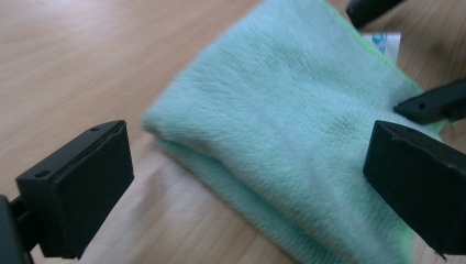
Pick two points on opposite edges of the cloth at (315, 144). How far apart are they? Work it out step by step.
True span ~ 10.3 cm
Edges: (249, 219), (390, 62)
Span in pixels = sqrt((390 - 249)**2 + (219 - 62)**2) = 211 px
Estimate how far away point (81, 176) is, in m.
0.062
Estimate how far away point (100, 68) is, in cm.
14.1
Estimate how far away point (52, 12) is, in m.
0.156
